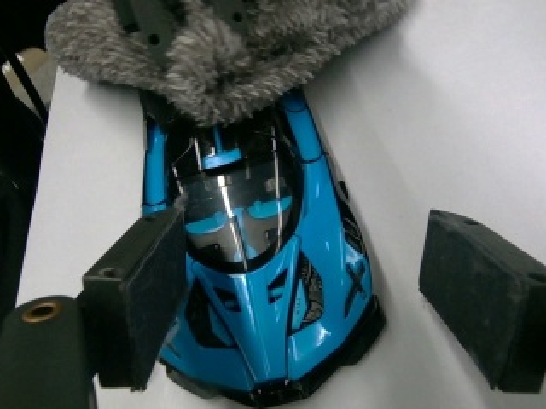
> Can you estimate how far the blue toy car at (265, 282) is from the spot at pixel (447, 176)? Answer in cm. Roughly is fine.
8 cm.
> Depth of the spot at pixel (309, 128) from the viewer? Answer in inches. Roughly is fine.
5 in.
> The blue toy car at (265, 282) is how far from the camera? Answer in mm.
101 mm.
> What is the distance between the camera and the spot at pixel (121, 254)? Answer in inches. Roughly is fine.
3 in.
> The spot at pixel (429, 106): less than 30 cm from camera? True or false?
True.
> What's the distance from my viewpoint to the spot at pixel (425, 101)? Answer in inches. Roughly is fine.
6 in.
